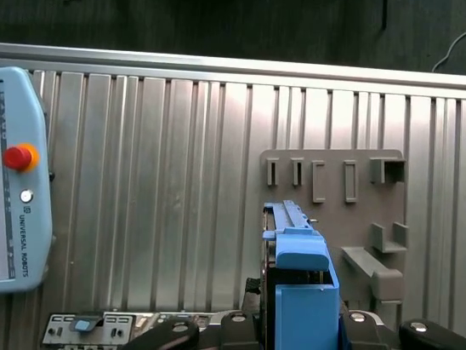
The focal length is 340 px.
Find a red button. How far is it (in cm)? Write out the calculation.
Position in the image: (18, 157)
Endpoints: (14, 168), (21, 146)
Apparent span = √((21 - 14)² + (168 - 146)²) = 23 px
True span ≈ 2.9 cm
Distance = focal length · true span / apparent span = 340 · 2.9 / 23 = 42.9 cm
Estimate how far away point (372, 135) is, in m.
0.501
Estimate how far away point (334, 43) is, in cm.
135.1
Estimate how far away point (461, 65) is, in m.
1.374
